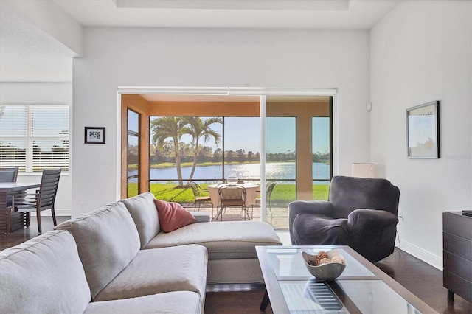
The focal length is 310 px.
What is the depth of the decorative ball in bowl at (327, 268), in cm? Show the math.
Opposite edges: (304, 264), (345, 264)
Actual span ≈ 24.4 cm
Span in pixels = 345 - 304 = 41 px
Depth = focal length · actual span / span in pixels = 310 · 24.4 / 41 = 184.5 cm
